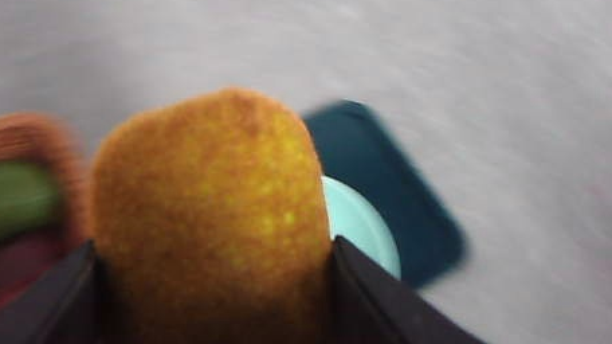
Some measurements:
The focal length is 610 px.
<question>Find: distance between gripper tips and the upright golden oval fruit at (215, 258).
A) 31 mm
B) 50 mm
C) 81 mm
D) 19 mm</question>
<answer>D</answer>
